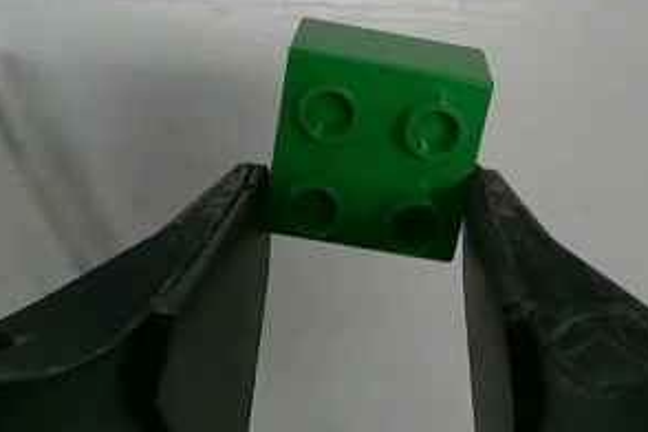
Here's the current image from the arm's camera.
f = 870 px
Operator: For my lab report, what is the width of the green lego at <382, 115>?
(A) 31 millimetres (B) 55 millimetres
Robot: A
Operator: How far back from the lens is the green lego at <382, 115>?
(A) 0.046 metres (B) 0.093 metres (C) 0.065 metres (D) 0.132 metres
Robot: D
